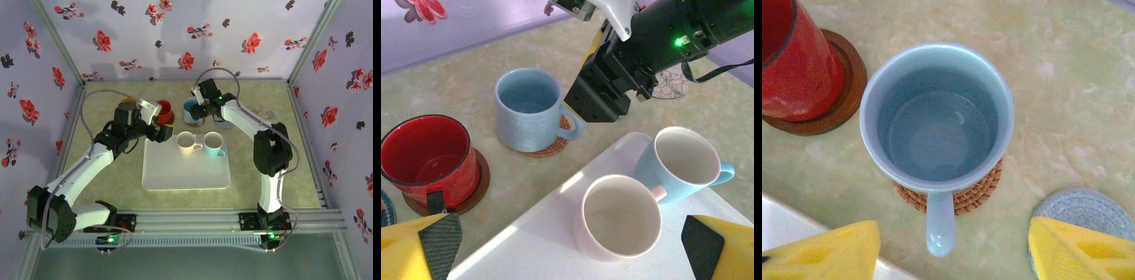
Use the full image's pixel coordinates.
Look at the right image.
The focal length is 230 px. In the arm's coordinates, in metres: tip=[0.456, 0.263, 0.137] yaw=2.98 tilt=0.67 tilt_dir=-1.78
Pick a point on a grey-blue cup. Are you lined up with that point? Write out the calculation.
Grey-blue cup: pixel (937, 116)
Where the gripper would land if lowered straight down: (951, 219)
Offset right in the picture ≈ -0.010 m
Offset up in the picture ≈ 0.087 m
Picture right, in the arm's axes = (cos(yaw), sin(yaw)) = (cos(2.98), sin(2.98)) = (-0.987, 0.161)
Picture up, in the arm's axes = (-sin(yaw), cos(yaw)) = (-0.161, -0.987)
Move = offset right × picture right + offset up × picture up = -0.010 × (-0.987, 0.161) + 0.087 × (-0.161, -0.987) = (-0.004, -0.087) m
Target = tip + move = (0.456, 0.263) + (-0.004, -0.087) = (0.452, 0.176) m
Distance to move = √((-0.004)² + (-0.087)²) = 0.087 m
Lined up (within 0.02 m)? 0.087 ≥ 0.02, so no
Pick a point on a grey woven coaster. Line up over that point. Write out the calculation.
Grey woven coaster: pixel (1089, 205)
Where the gripper would land if lowered straight down: (951, 219)
Offset right in the picture ≈ 0.133 m
Offset up in the picture ≈ 0.001 m
Picture right, in the arm's axes = (cos(yaw), sin(yaw)) = (cos(2.98), sin(2.98)) = (-0.987, 0.161)
Picture up, in the arm's axes = (-sin(yaw), cos(yaw)) = (-0.161, -0.987)
Move = offset right × picture right + offset up × picture up = 0.133 × (-0.987, 0.161) + 0.001 × (-0.161, -0.987) = (-0.131, 0.020) m
Target = tip + move = (0.456, 0.263) + (-0.131, 0.020) = (0.325, 0.283) m
Distance to move = √((-0.131)² + 0.020²) = 0.133 m
Lined up before moving (within 0.02 m)? 0.133 ≥ 0.02, so no
